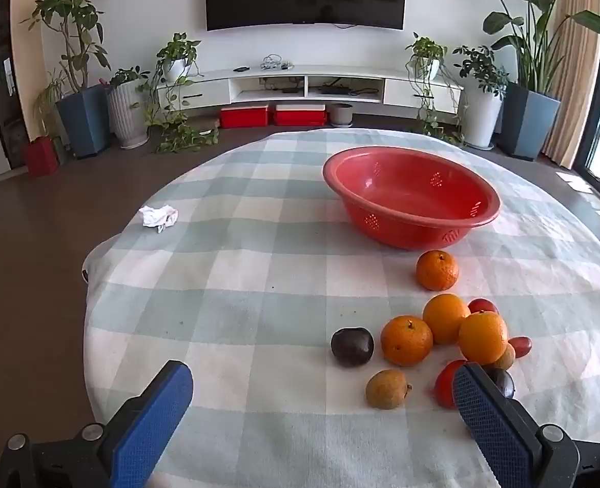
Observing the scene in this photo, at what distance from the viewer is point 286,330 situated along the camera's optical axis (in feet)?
0.806

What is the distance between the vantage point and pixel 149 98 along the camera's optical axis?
7.487 ft

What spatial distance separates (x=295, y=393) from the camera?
0.660 ft

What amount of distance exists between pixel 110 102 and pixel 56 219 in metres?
1.168

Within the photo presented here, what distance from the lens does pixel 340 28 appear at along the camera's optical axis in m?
2.128

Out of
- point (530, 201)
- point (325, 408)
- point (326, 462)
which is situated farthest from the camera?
point (530, 201)

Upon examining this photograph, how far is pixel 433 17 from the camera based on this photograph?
1.937m

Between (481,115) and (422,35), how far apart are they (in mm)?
830

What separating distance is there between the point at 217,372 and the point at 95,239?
1576 millimetres

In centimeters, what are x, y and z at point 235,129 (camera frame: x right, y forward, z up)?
(-54.7, 251.9, 96.8)

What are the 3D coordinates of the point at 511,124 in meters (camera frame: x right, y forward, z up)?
(1.724, 2.074, 1.051)

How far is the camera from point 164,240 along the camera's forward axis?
34.6cm

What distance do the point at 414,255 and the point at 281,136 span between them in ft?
1.367

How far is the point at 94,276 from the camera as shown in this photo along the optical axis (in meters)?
0.309

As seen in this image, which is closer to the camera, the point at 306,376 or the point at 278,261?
the point at 306,376

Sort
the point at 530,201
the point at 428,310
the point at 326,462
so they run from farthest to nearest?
the point at 530,201 > the point at 428,310 > the point at 326,462

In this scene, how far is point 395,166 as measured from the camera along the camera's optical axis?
40.7 cm

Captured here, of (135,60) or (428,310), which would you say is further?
(135,60)

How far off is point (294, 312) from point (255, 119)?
2504mm

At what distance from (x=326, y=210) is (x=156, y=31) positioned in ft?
9.443

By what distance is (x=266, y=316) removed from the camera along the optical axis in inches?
10.13

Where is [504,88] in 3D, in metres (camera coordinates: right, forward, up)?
(1.578, 1.896, 1.290)

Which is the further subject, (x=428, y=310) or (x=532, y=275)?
(x=532, y=275)
